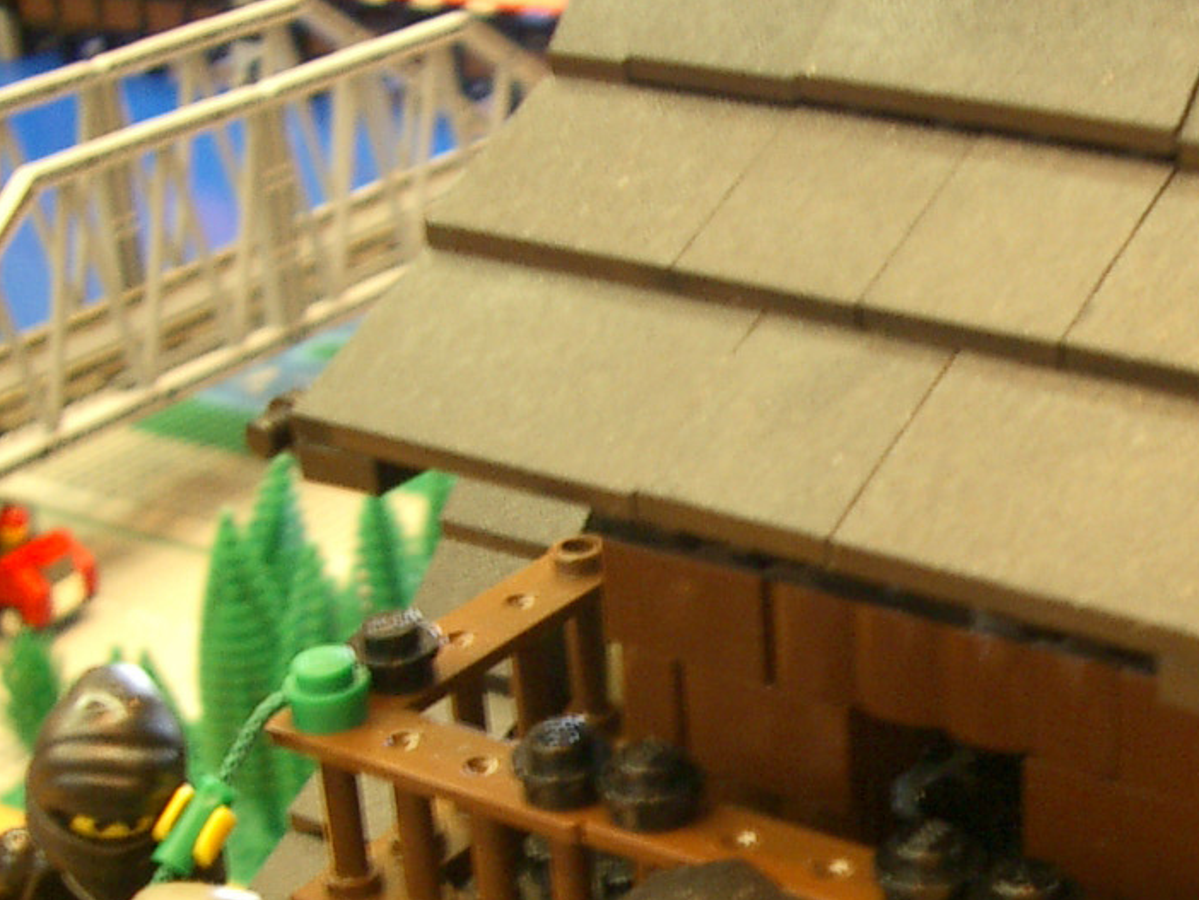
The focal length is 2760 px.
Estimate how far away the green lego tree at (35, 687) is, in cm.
93.5
